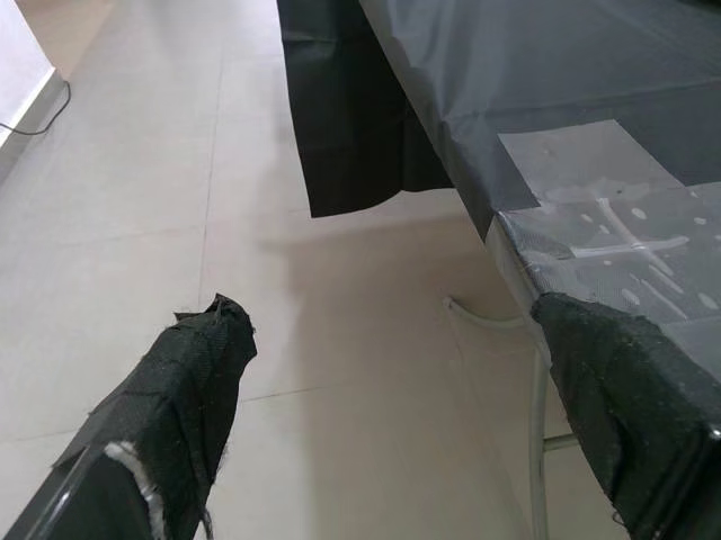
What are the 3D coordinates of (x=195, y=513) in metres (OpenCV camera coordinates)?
(-0.027, 0.039, 0.074)

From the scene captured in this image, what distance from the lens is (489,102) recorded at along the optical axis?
0.259 m

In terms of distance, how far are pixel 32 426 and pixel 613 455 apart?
3.547 ft

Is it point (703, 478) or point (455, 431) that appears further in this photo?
point (455, 431)

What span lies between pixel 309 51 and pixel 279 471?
726 mm

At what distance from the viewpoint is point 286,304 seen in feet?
3.554

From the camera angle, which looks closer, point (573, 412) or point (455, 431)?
point (573, 412)

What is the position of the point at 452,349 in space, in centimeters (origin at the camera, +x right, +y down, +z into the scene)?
(18.6, 16.6, 98.1)

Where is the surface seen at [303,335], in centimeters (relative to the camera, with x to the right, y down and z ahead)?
(-13.5, 14.2, 101.5)

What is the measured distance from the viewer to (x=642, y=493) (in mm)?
68

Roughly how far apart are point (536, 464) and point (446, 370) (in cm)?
28.1

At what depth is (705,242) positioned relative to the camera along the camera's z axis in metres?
0.179

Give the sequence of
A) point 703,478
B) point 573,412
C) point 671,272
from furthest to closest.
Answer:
point 671,272 → point 573,412 → point 703,478

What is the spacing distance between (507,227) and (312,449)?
74.5 cm

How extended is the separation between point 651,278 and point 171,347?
167 mm

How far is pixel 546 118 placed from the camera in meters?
0.244

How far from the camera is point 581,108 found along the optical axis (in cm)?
24.7

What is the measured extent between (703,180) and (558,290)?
0.319 feet

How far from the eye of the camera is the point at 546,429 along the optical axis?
811 millimetres

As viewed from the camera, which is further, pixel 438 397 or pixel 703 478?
pixel 438 397

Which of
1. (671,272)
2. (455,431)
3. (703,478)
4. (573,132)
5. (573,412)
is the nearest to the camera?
(703,478)

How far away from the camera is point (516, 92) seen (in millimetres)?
262

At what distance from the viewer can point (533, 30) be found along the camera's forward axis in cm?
30.5
